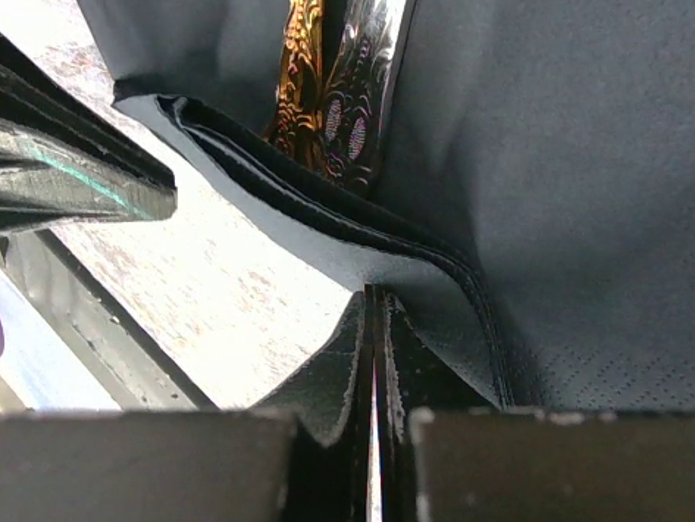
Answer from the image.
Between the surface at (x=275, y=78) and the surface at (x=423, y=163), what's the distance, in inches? Estimated: 1.8 inches.
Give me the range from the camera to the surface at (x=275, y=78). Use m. It's roughly 0.140 metres from the lens.
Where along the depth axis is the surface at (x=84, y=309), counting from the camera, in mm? The depth is 371 millimetres.
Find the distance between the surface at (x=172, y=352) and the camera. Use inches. About 11.9 inches.
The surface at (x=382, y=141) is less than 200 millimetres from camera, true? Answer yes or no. yes
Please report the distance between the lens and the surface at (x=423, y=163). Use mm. Somewhere near 122 millimetres.
